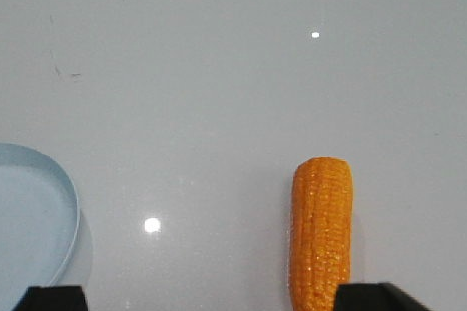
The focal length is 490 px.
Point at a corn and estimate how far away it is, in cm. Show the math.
Pixel: (322, 185)
Edge pixels: (290, 247), (349, 249)
Size in the image = √((349 - 290)² + (249 - 247)²) = 59 px
True size ≈ 3.8 cm
Depth = focal length × true size / size in the image = 490 × 3.8 / 59 = 31.6 cm
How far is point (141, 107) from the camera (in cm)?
47.1
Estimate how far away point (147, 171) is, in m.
0.424
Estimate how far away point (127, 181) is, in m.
0.419
